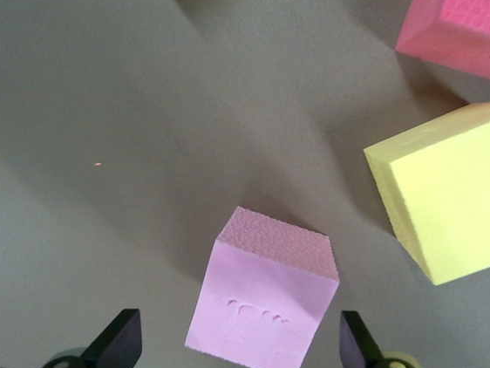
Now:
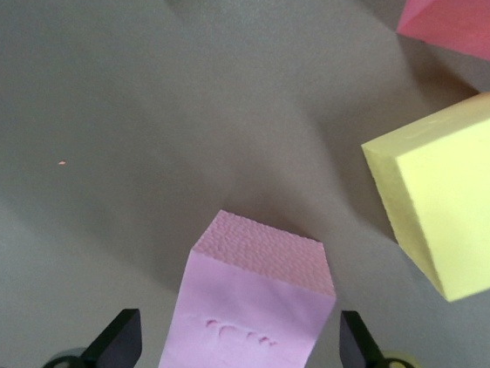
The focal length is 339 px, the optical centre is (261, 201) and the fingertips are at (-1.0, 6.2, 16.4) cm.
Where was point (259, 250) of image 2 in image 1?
[273, 241]
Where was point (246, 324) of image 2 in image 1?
[262, 304]
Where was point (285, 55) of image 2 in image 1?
[296, 70]
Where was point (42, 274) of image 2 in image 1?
[76, 263]
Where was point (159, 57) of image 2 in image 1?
[185, 71]
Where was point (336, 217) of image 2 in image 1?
[341, 213]
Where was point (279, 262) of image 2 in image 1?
[290, 252]
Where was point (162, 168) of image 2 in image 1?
[186, 169]
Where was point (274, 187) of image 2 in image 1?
[285, 186]
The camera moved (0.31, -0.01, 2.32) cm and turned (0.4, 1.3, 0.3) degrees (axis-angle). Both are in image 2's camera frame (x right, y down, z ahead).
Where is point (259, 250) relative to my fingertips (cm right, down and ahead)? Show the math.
In image 1: (273, 241)
Lens distortion: small
With the camera's turn undone = (273, 241) rotated by (-0.4, -1.3, -0.3) degrees = (266, 243)
Parallax in x = 266 - 259 = 7 px, too small to triangulate
Depth ~ 15.3 cm
Right of the camera = (x - centre x) * depth / focal length = (259 - 261) * 15.3 / 339 = -0.1 cm
Down from the camera = (y - centre y) * depth / focal length = (250 - 201) * 15.3 / 339 = 2.2 cm
Offset = (right, down, depth) - fingertips = (-0.1, 2.2, 15.3) - (-1.0, 6.2, 16.4) = (0.9, -4.0, -1.1) cm
Would the fingertips close on that exact spot? no
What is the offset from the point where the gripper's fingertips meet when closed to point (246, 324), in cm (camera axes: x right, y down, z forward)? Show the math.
In image 1: (262, 304)
Lens distortion: small
With the camera's turn undone = (262, 304) rotated by (-0.4, -1.3, -0.3) degrees = (255, 307)
Parallax in y = 307 - 324 = -17 px
Pixels from centre = 307 - 201 = 106 px
Depth = (focal length * move down - pixels from centre * move ahead) / parallax = (339 * (-0.01) - 106 * 2.32) / (-17) = (-3.39 - 245.92) / (-17) = -249.31 / (-17) = 14.7 cm
Right of the camera = (x - centre x) * depth / focal length = (246 - 261) * 14.7 / 339 = -0.7 cm
Down from the camera = (y - centre y) * depth / focal length = (324 - 201) * 14.7 / 339 = 5.3 cm
Offset = (right, down, depth) - fingertips = (-0.7, 5.3, 14.7) - (-1.0, 6.2, 16.4) = (0.3, -0.9, -1.7) cm
Would the fingertips close on that exact spot? maybe
